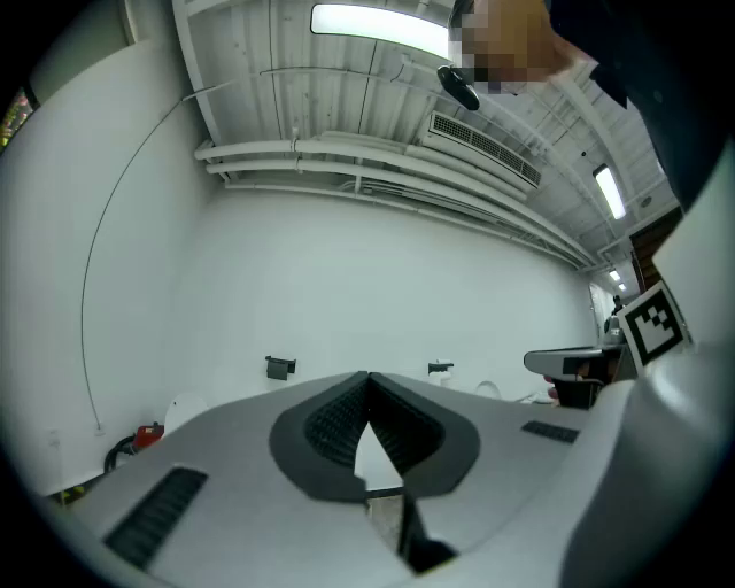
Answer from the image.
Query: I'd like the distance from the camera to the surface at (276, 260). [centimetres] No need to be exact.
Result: 123cm or so.
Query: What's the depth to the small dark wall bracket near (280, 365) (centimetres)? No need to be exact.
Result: It's roughly 95cm from the lens.
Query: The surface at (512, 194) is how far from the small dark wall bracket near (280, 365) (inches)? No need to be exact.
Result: Best guess: 96in.
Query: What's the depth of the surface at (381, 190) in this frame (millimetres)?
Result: Looks like 1488mm.
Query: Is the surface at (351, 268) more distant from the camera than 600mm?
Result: Yes.
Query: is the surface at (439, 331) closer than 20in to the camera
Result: No.
